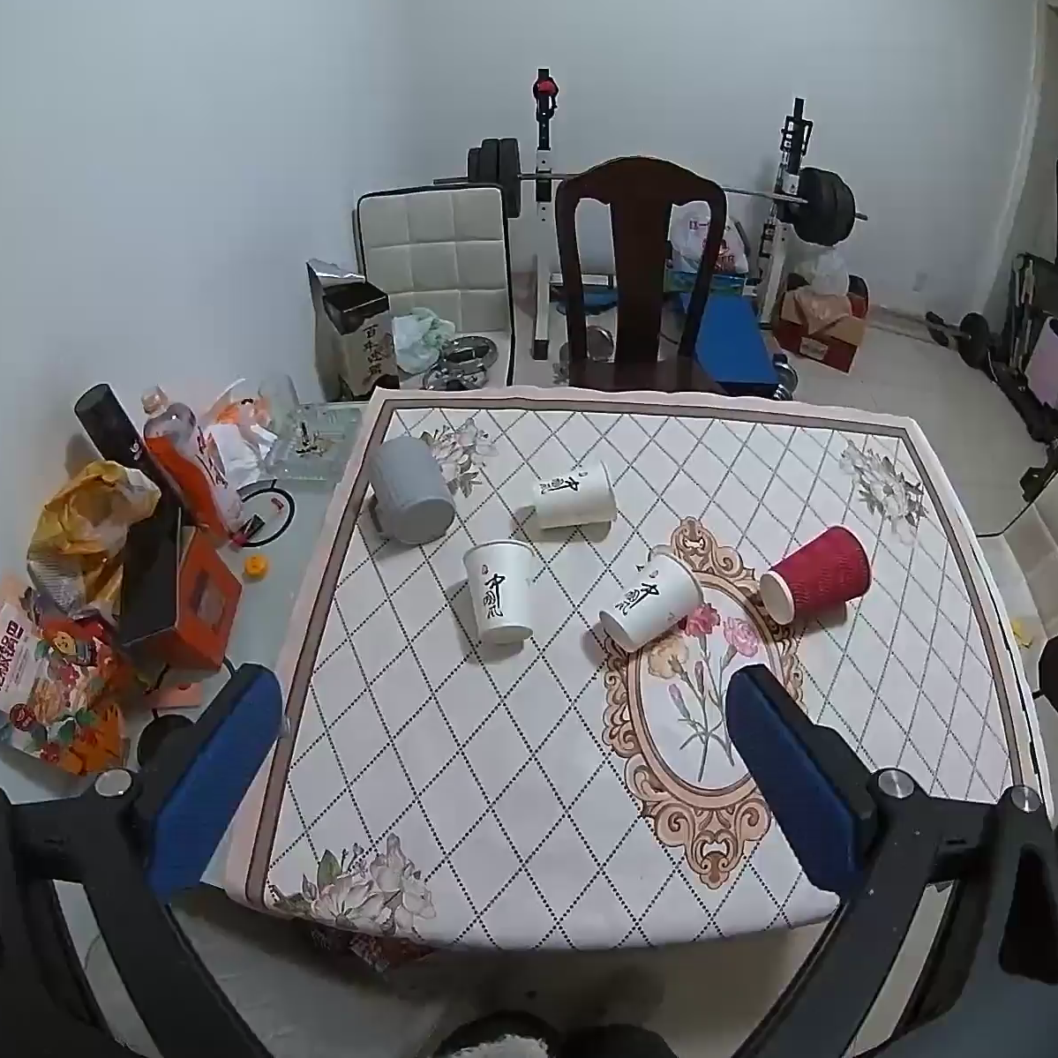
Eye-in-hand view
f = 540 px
Query: Which side of the image centre has room free of the red ribbed cup at x=827, y=574, left or right?
Result: left
Query: Once the photo is flipped left to right, which side of the frame holds the red ribbed cup at x=827, y=574, left or right?
Result: left
